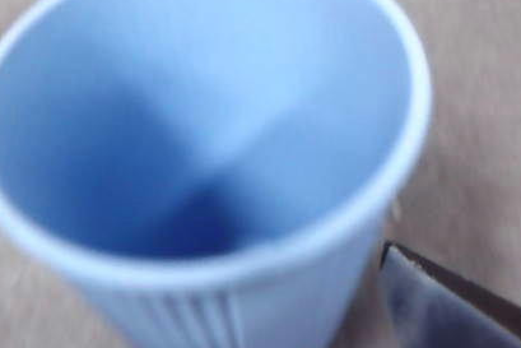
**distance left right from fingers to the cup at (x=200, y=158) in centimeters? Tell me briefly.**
About 0.5 cm right, I think.

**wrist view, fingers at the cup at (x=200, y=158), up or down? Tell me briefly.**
Should be up.

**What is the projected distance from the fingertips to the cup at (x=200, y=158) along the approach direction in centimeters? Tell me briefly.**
The cup at (x=200, y=158): 3.4 cm.

